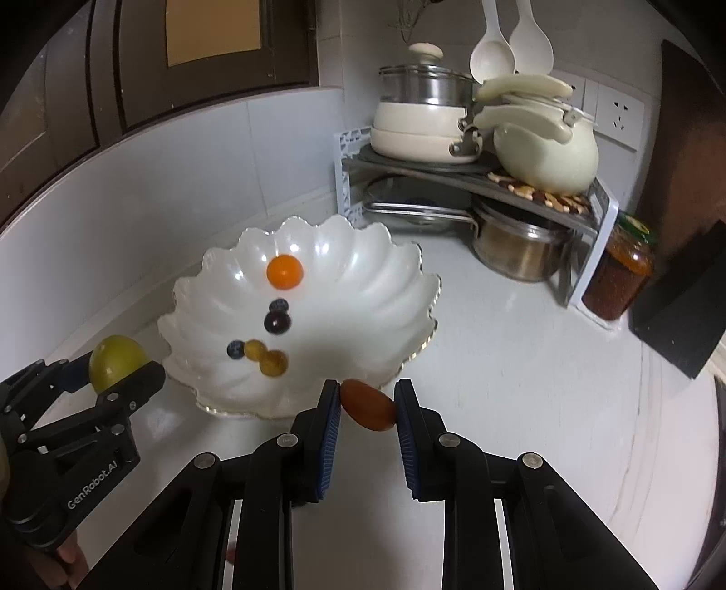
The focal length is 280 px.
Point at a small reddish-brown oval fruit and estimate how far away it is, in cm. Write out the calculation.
Position in the image: (369, 406)
Edge pixels: (358, 423), (376, 389)
Size in the image = sqrt((376 - 358)^2 + (423 - 389)^2) = 38 px
Real size ≈ 1.6 cm
Depth = focal length * real size / size in the image = 280 * 1.6 / 38 = 11.8 cm
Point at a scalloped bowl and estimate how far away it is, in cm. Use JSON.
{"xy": [361, 304], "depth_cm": 32.1}
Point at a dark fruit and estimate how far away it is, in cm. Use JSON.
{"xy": [278, 322], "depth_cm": 27.8}
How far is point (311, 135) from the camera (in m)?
0.39
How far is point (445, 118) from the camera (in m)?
0.29
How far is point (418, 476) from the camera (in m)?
0.07
